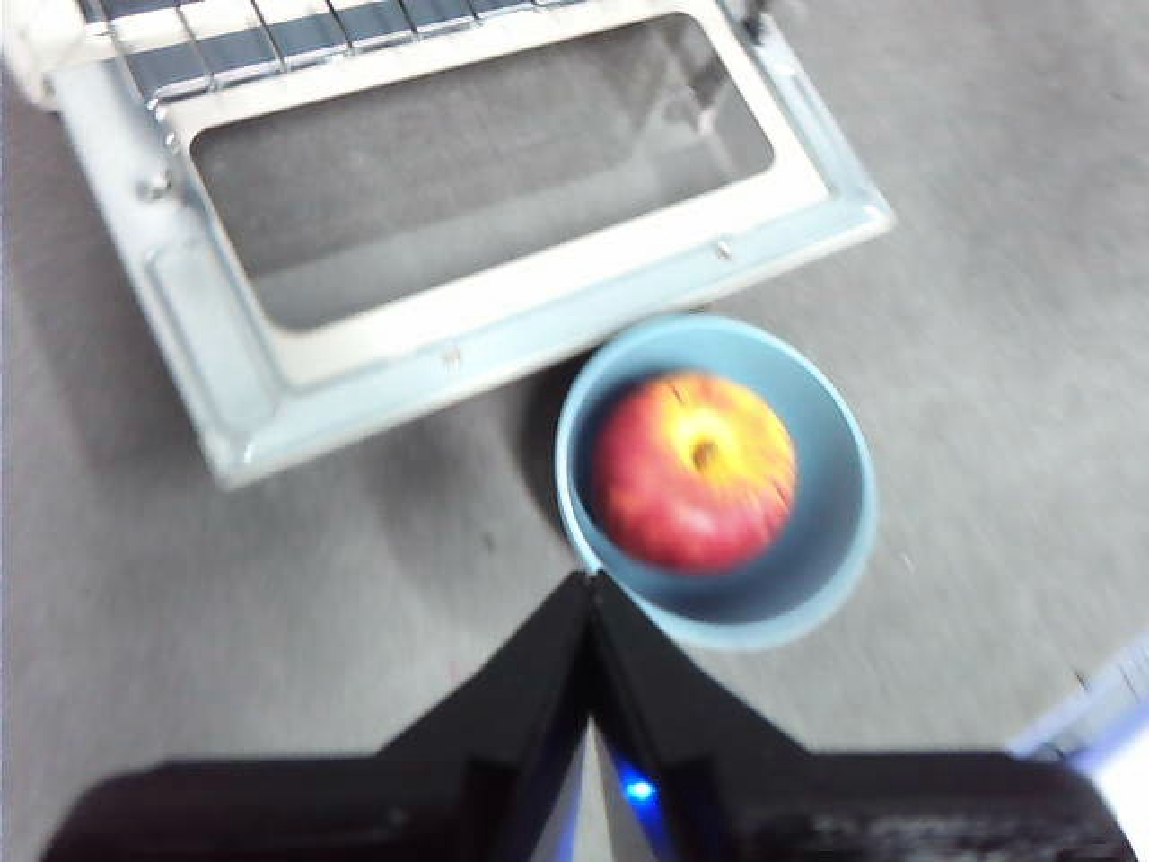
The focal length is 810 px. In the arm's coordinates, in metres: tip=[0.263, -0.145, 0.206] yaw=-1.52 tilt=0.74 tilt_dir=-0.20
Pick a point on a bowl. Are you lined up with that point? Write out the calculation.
Bowl: at (763, 602)
Spot straight below the gripper: (476, 692)
Offset right in the picture ≈ 0.097 m
Offset up in the picture ≈ 0.029 m
Picture right, in the arm's axes = (cos(yaw), sin(yaw)) = (cos(-1.52), sin(-1.52)) = (0.051, -0.999)
Picture up, in the arm's axes = (-sin(yaw), cos(yaw)) = (0.999, 0.051)
Move = offset right · picture right + offset up · picture up = 0.097 · (0.051, -0.999) + 0.029 · (0.999, 0.051) = (0.034, -0.095) m
Goal = tip + move = (0.263, -0.145) + (0.034, -0.095) = (0.297, -0.240) m
Distance to move = √(0.034² + (-0.095)²) = 0.101 m
Lined up (within 0.02 m)? 0.101 ≥ 0.02, so no
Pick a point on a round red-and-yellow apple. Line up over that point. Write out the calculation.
Round red-and-yellow apple: at (695, 466)
Spot straight below the gripper: (476, 692)
Offset right in the picture ≈ 0.064 m
Offset up in the picture ≈ 0.069 m
Picture right, in the arm's axes = (cos(yaw), sin(yaw)) = (cos(-1.52), sin(-1.52)) = (0.051, -0.999)
Picture up, in the arm's axes = (-sin(yaw), cos(yaw)) = (0.999, 0.051)
Move = offset right · picture right + offset up · picture up = 0.064 · (0.051, -0.999) + 0.069 · (0.999, 0.051) = (0.072, -0.060) m
Goal = tip + move = (0.263, -0.145) + (0.072, -0.060) = (0.335, -0.205) m
Distance to move = √(0.072² + (-0.060)²) = 0.094 m
Lined up before moving (within 0.02 m)? 0.094 ≥ 0.02, so no
